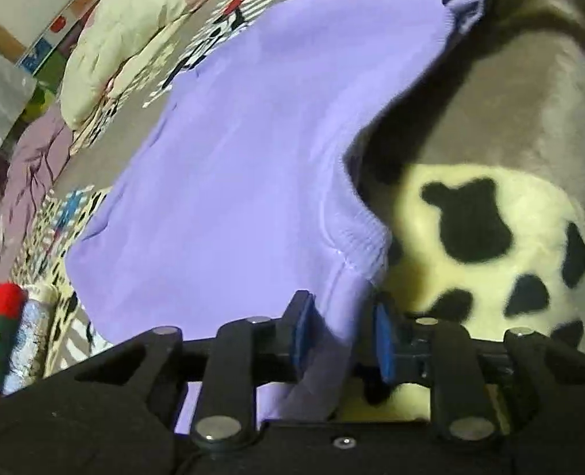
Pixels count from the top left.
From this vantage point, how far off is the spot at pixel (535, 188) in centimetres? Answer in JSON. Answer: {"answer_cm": 16.2}
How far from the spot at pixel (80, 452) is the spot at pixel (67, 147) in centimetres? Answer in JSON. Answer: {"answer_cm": 145.8}
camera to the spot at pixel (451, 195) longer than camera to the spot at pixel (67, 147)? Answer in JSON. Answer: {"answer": false}
